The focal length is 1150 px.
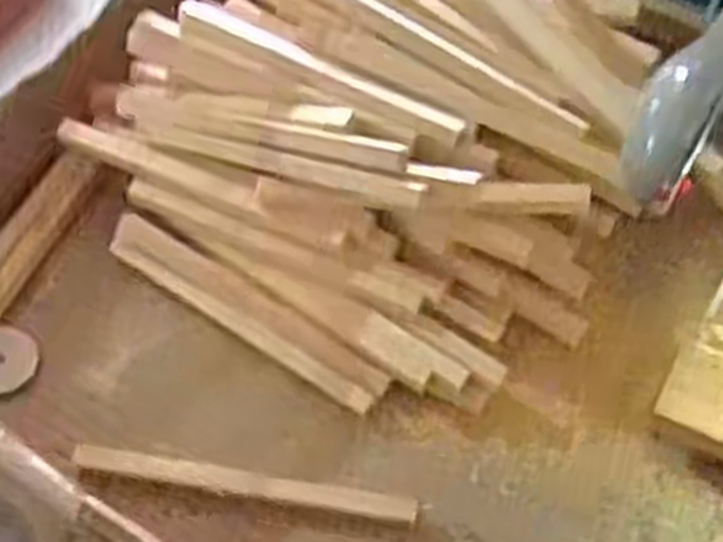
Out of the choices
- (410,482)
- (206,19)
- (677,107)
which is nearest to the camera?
(677,107)

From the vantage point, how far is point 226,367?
56.9cm

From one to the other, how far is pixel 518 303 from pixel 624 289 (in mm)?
56

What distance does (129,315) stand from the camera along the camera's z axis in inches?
23.11

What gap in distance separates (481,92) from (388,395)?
0.507 ft

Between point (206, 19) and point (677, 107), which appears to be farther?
point (206, 19)

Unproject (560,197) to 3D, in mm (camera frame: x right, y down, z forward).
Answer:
(95, -35, 548)

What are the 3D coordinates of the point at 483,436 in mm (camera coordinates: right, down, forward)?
(59, 80, 550)

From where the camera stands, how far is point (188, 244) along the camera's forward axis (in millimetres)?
583

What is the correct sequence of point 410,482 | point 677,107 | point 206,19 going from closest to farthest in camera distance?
point 677,107 → point 410,482 → point 206,19

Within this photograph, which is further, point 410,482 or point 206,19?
point 206,19

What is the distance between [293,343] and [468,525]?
0.404ft

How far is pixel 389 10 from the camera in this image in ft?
1.93

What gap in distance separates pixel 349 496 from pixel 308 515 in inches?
0.82

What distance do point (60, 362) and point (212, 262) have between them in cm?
8.9

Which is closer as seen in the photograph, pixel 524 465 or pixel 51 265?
pixel 524 465

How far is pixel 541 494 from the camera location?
1.762 ft

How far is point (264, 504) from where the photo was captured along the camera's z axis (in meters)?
0.53

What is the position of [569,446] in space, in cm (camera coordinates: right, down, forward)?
(10.1, 8.5, 55.0)

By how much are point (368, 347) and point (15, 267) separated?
0.624 feet

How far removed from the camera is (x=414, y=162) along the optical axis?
56.2cm

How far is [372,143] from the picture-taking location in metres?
0.55

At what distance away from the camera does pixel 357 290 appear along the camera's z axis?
1.840ft
